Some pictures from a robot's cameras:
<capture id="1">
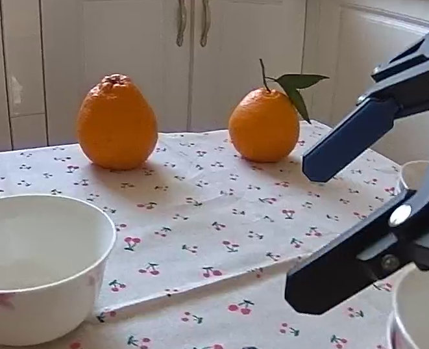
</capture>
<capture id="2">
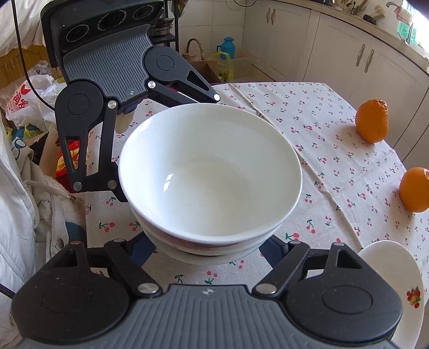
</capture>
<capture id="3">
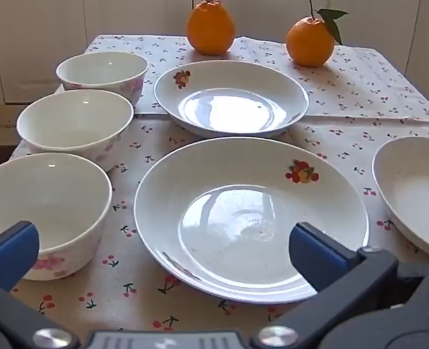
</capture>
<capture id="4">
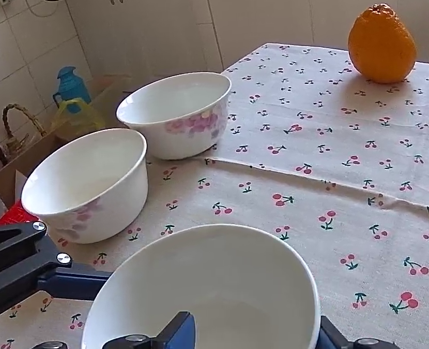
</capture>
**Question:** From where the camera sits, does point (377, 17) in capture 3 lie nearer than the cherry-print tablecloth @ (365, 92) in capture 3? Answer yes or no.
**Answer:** no

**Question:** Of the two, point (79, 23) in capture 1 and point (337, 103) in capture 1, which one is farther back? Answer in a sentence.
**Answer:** Comparing how far point (79, 23) in capture 1 and point (337, 103) in capture 1 are from the camera, the farther is point (337, 103) in capture 1.

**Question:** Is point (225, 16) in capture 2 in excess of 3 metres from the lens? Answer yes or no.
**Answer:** no

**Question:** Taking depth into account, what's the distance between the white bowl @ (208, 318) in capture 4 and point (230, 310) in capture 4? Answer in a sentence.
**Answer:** In the real scene, the white bowl @ (208, 318) in capture 4 and point (230, 310) in capture 4 are separated by 0.011 metres, point to point.

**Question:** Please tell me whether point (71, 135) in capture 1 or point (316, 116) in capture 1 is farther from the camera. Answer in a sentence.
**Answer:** As for point (71, 135) in capture 1 and point (316, 116) in capture 1, the farther away is point (316, 116) in capture 1.

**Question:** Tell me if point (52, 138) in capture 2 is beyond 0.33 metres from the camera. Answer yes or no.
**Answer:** yes

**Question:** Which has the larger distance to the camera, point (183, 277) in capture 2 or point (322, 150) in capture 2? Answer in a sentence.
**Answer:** Comparing point (183, 277) in capture 2 with point (322, 150) in capture 2, the object at greater depth is point (322, 150) in capture 2.

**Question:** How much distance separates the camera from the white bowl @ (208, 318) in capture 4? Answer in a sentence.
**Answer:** Relative to the camera, the white bowl @ (208, 318) in capture 4 sits at a depth of 0.170 metres.

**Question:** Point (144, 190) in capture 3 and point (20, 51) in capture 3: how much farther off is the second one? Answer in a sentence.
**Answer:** Relative to the camera, point (20, 51) in capture 3 is deeper than point (144, 190) in capture 3 by 0.930 metres.

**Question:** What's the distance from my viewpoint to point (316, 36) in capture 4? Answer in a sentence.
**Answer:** The distance between the lens and point (316, 36) in capture 4 is 1.126 metres.

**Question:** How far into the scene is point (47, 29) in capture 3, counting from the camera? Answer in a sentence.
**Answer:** The photo places point (47, 29) in capture 3 at a depth of 1.188 metres.

